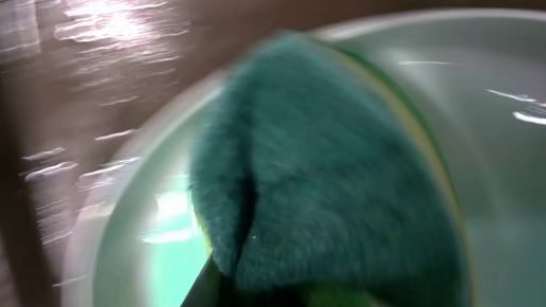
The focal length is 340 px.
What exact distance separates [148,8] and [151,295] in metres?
0.09

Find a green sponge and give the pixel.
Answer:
[332, 183]

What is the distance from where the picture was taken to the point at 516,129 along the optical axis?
97 mm

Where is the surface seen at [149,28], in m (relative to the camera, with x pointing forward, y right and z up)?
(0.085, -0.032, 0.032)

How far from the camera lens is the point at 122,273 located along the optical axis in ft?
0.36

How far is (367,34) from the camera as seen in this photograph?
8.5cm

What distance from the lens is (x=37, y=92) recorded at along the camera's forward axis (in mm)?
92

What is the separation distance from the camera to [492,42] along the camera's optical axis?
86 millimetres

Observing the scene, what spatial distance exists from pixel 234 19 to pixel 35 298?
11.5cm

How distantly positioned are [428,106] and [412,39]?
0.02 m

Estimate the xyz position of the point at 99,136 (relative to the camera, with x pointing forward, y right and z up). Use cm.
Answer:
(9.7, -5.1, 0.5)

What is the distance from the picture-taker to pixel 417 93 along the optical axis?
0.09m

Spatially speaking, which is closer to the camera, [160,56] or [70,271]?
[160,56]

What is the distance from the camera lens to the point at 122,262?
0.355ft

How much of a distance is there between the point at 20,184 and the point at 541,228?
0.16m

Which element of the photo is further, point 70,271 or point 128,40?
point 70,271

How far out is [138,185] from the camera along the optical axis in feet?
0.33

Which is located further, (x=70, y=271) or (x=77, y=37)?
(x=70, y=271)
